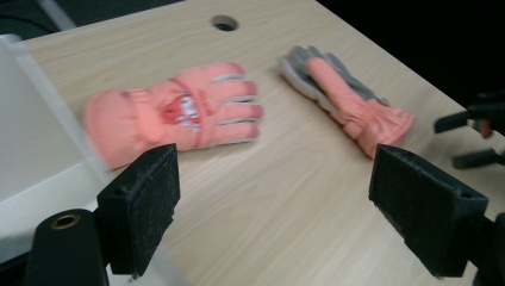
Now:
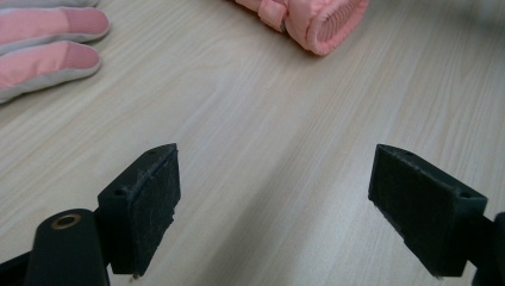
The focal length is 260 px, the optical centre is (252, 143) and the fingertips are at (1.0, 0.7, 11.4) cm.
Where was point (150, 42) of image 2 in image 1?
[281, 127]
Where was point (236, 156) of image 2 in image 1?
[323, 207]
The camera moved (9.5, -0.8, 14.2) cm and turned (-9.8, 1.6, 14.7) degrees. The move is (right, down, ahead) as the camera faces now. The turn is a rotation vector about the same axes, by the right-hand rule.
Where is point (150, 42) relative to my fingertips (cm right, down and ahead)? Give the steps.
In image 1: (281, 127)
Lens distortion: small
With the camera's turn undone = (281, 127) rotated by (9.8, -1.6, -14.7) degrees = (264, 76)
Shift in x = 264 - 150 = 114 px
Pixels from centre = 264 - 252 = 12 px
Depth = (focal length · move right - pixels from centre · move ahead) / shift = (260 · 9.5 - 12 · 14.2) / 114 = (2470 - 170.4) / 114 = 2299.6 / 114 = 20.2 cm
Right of the camera = (x - centre x) · depth / focal length = (150 - 252) · 20.2 / 260 = -7.9 cm
Down from the camera = (y - centre y) · depth / focal length = (42 - 143) · 20.2 / 260 = -7.8 cm
From the fingertips = (right, down, depth) - fingertips = (-7.9, -7.8, 20.2) - (1.0, 0.7, 11.4) = (-8.9, -8.5, 8.8) cm
Between the fingers? no
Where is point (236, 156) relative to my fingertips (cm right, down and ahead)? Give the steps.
In image 1: (323, 207)
Lens distortion: small
With the camera's turn undone = (323, 207) rotated by (9.8, -1.6, -14.7) degrees = (322, 143)
Shift in x = 322 - 236 = 86 px
Pixels from centre = 322 - 252 = 70 px
Depth = (focal length · move right - pixels from centre · move ahead) / shift = (260 · 9.5 - 70 · 14.2) / 86 = (2470 - 994) / 86 = 1476 / 86 = 17.2 cm
Right of the camera = (x - centre x) · depth / focal length = (236 - 252) · 17.2 / 260 = -1.1 cm
Down from the camera = (y - centre y) · depth / focal length = (156 - 143) · 17.2 / 260 = 0.9 cm
From the fingertips = (right, down, depth) - fingertips = (-1.1, 0.9, 17.2) - (1.0, 0.7, 11.4) = (-2.1, 0.2, 5.8) cm
Between the fingers? no
